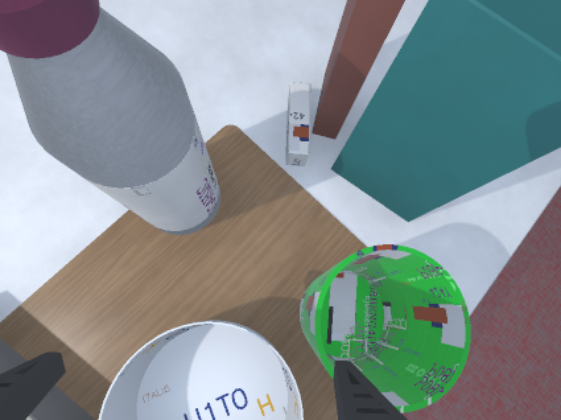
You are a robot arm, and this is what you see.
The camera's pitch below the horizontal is 74°.
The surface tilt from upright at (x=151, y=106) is 25°.
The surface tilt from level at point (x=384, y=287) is 86°.
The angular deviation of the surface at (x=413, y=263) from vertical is 3°.
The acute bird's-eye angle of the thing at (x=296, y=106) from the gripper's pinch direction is 90°.
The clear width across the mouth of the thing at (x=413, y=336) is 0.07 meters.
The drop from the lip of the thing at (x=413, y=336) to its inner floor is 0.08 meters.
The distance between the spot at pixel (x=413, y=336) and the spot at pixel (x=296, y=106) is 0.18 meters.
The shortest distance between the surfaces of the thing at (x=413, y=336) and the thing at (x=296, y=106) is 0.09 meters.
